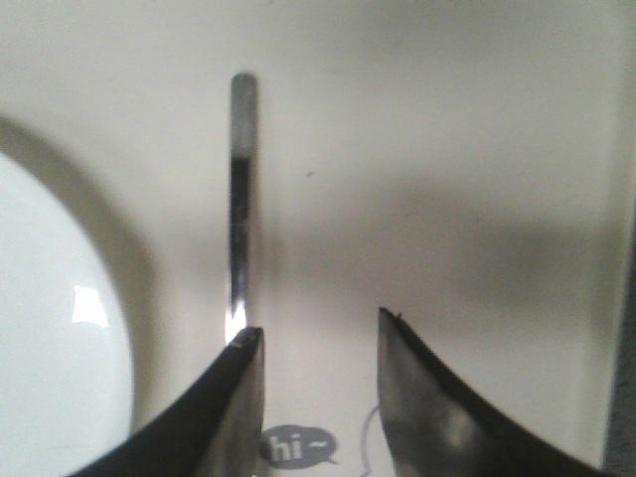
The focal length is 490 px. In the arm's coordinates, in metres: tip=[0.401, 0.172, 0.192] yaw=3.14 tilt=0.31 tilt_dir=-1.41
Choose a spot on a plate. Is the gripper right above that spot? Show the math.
Plate: pixel (50, 348)
Where the gripper would land: (335, 302)
Error right in the image: about -0.106 m
Error up in the image: about -0.013 m
Image right, in the arm's axes = (cos(yaw), sin(yaw)) = (cos(3.14), sin(3.14)) = (-1.000, 0.002)
Image up, in the arm's axes = (-sin(yaw), cos(yaw)) = (-0.002, -1.000)
Move = error right * image right + error up * image up = -0.106 * (-1.000, 0.002) + (-0.013) * (-0.002, -1.000) = (0.106, 0.013) m
Goal = tip + move = (0.401, 0.172) + (0.106, 0.013) = (0.507, 0.185) m
Distance to move = sqrt(0.106^2 + 0.013^2) = 0.107 m
Lined up (within 0.02 m)? 0.107 >= 0.02, so no
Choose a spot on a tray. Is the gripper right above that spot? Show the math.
Tray: pixel (447, 149)
Where the gripper would land: (335, 302)
Error right in the image: about 0.042 m
Error up in the image: about 0.055 m
Image right, in the arm's axes = (cos(yaw), sin(yaw)) = (cos(3.14), sin(3.14)) = (-1.000, 0.002)
Image up, in the arm's axes = (-sin(yaw), cos(yaw)) = (-0.002, -1.000)
Move = error right * image right + error up * image up = 0.042 * (-1.000, 0.002) + 0.055 * (-0.002, -1.000) = (-0.042, -0.055) m
Goal = tip + move = (0.401, 0.172) + (-0.042, -0.055) = (0.359, 0.117) m
Distance to move = sqrt((-0.042)^2 + (-0.055)^2) = 0.069 m
Lined up (within 0.02 m)? 0.069 >= 0.02, so no
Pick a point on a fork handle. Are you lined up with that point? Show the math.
Fork handle: pixel (239, 199)
Where the gripper would land: (335, 302)
Error right in the image: about -0.033 m
Error up in the image: about 0.040 m
Image right, in the arm's axes = (cos(yaw), sin(yaw)) = (cos(3.14), sin(3.14)) = (-1.000, 0.002)
Image up, in the arm's axes = (-sin(yaw), cos(yaw)) = (-0.002, -1.000)
Move = error right * image right + error up * image up = -0.033 * (-1.000, 0.002) + 0.040 * (-0.002, -1.000) = (0.033, -0.040) m
Goal = tip + move = (0.401, 0.172) + (0.033, -0.040) = (0.434, 0.132) m
Distance to move = sqrt(0.033^2 + (-0.040)^2) = 0.052 m
Lined up (within 0.02 m)? 0.052 >= 0.02, so no
